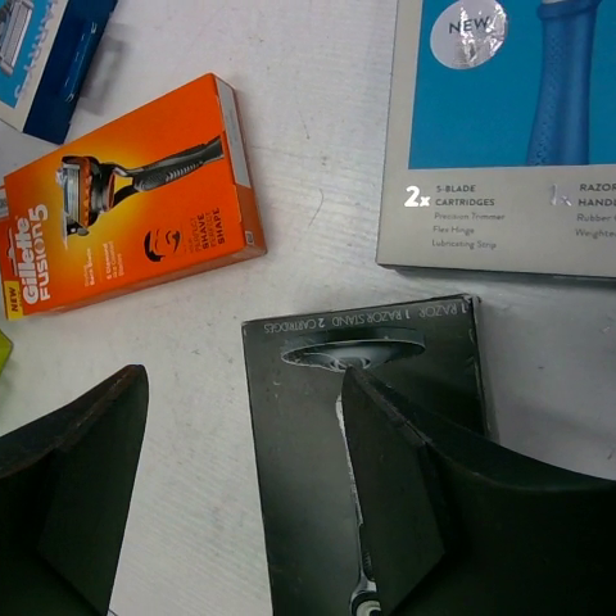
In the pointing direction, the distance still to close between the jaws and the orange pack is 148 millimetres.
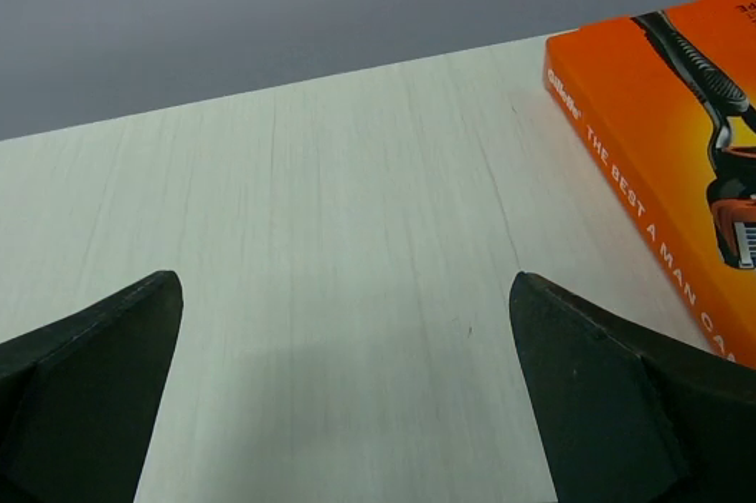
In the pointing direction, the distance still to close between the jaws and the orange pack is 68 millimetres.
